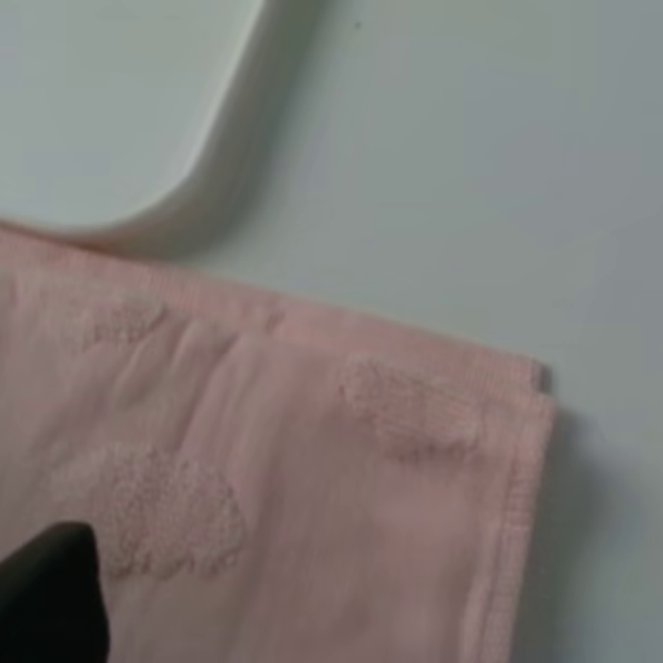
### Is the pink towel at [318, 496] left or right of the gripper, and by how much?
1.5 cm to the left.

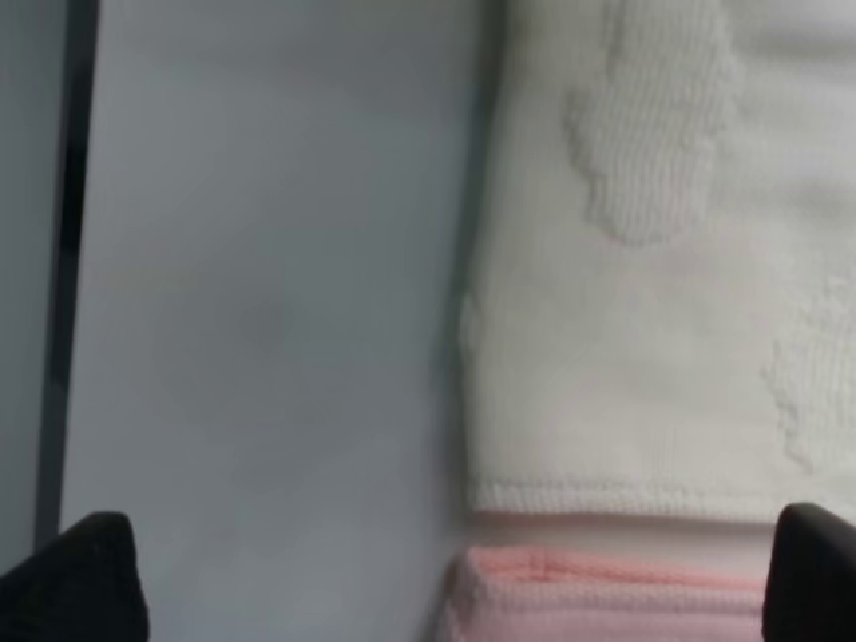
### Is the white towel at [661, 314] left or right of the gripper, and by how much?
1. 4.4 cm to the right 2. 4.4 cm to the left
1.

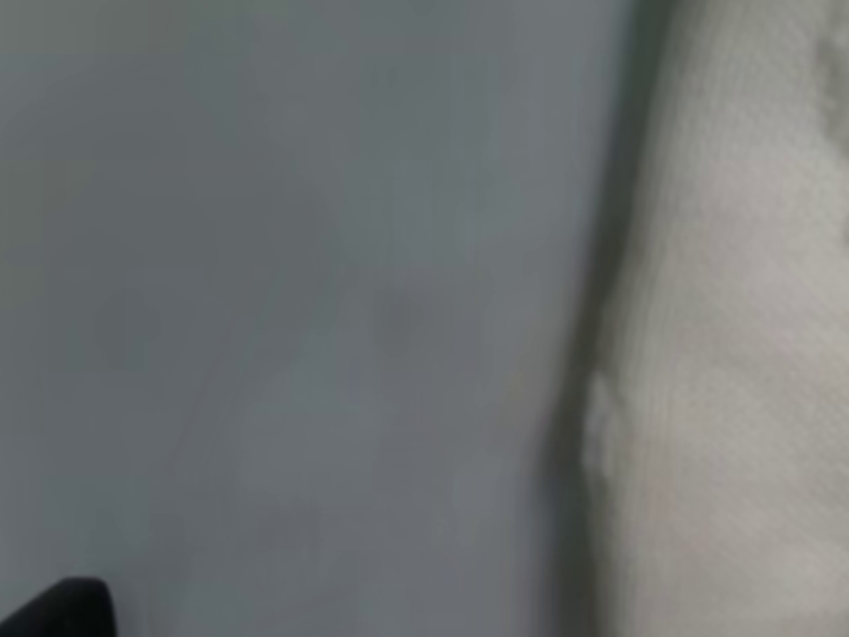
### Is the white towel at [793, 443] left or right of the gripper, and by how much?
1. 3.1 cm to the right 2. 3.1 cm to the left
1.

